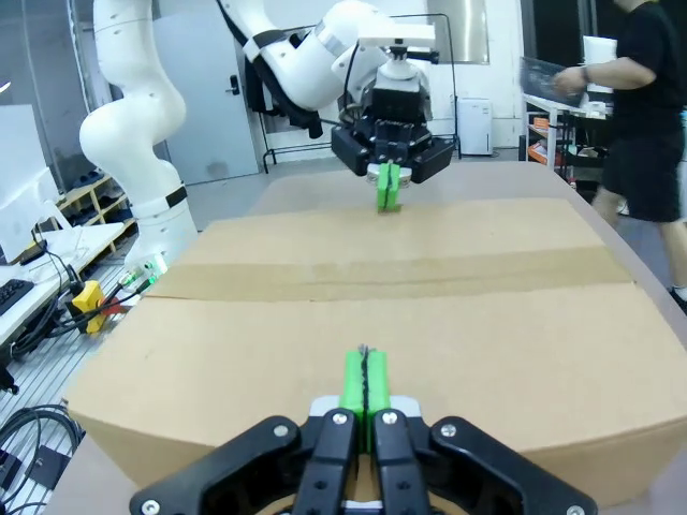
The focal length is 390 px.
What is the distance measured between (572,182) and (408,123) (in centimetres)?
254.3

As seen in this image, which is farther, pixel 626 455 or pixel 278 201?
pixel 278 201

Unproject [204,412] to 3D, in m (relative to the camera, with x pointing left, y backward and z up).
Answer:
(0.066, -0.165, -0.069)

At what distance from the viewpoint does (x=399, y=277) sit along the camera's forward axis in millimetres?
246

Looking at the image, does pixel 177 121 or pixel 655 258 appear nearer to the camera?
pixel 177 121

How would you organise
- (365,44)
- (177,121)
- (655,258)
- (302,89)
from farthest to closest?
(655,258), (177,121), (302,89), (365,44)

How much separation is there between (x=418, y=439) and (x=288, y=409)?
76 mm

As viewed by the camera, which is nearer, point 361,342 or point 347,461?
point 347,461

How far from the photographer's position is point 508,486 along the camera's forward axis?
0.076 metres

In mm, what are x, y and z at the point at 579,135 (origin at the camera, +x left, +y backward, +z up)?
(-1657, -2229, 923)

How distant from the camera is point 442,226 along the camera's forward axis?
301 millimetres

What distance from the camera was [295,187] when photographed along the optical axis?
0.744 m

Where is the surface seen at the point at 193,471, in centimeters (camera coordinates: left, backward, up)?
(3.8, -8.3, -5.2)

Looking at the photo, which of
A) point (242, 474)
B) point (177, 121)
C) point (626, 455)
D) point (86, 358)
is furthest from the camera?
point (177, 121)

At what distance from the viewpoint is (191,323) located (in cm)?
22.8

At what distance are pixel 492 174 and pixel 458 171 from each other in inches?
2.62

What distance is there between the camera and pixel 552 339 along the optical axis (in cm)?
17.7

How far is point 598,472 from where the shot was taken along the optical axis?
138 mm

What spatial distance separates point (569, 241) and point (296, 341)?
21.3 centimetres

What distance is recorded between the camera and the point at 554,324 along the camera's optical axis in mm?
186

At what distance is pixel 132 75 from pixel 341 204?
443 mm

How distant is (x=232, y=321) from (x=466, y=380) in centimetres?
14.0

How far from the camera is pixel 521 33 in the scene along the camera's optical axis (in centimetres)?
311.9
